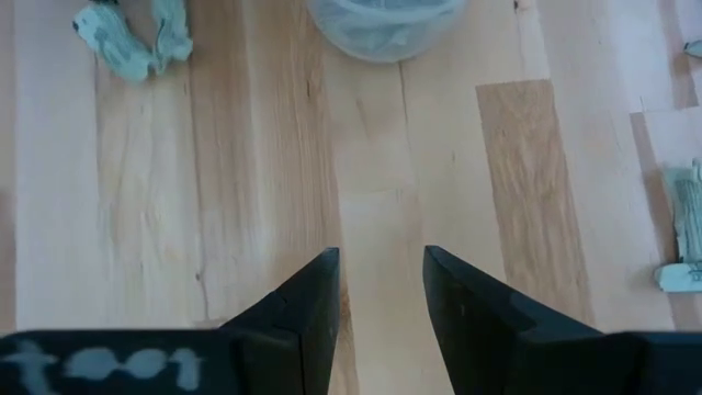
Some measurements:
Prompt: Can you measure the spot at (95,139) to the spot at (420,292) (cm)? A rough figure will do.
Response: ~20 cm.

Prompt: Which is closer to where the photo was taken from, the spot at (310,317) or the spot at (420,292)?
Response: The spot at (310,317).

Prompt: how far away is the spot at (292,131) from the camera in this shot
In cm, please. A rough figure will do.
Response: ~20 cm.

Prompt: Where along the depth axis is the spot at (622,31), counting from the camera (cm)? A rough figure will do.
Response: ~22 cm.

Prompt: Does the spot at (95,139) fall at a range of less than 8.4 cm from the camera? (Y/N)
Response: N.

